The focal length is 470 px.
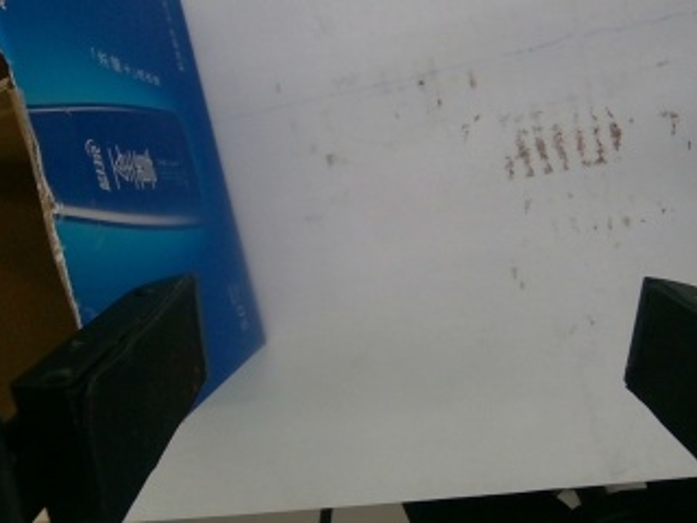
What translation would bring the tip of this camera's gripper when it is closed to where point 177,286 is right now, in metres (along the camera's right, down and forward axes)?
(-0.045, -0.003, -0.025)

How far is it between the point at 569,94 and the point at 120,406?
0.303 metres

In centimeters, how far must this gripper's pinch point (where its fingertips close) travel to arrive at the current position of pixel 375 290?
21.5

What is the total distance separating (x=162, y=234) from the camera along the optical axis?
24.4 cm

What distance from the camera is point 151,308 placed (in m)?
0.080

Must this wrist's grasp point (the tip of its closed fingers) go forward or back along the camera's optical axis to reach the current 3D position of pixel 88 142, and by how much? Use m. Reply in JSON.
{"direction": "forward", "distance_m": 0.089}

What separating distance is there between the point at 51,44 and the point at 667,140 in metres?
0.327

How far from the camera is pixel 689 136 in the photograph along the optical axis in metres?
0.279

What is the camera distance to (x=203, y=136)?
30.9cm

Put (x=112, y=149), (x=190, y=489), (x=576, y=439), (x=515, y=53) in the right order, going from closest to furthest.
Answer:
1. (x=112, y=149)
2. (x=515, y=53)
3. (x=576, y=439)
4. (x=190, y=489)

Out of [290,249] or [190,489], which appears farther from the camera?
[190,489]

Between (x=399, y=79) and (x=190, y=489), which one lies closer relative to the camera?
(x=399, y=79)

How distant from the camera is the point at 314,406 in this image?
0.351 m

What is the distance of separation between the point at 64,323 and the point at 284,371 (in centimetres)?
14.4

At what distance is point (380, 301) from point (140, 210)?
6.50 inches

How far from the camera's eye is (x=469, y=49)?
0.292 metres

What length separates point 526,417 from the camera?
1.074ft

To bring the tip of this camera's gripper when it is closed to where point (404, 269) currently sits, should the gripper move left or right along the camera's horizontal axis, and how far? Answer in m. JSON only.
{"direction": "right", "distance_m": 0.024}

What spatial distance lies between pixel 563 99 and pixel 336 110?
0.143m

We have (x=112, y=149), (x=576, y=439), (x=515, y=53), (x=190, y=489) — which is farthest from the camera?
(x=190, y=489)

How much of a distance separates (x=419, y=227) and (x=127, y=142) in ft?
0.588

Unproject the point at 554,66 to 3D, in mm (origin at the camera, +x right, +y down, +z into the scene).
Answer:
(127, -120, 285)

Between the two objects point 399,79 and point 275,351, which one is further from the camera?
point 275,351

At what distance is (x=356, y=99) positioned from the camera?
30.8 cm

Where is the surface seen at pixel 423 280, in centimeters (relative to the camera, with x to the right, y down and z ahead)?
(5.1, 1.3, 32.1)

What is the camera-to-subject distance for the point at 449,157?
0.305m

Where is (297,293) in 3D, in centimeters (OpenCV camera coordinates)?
(-3.6, 2.2, 33.7)
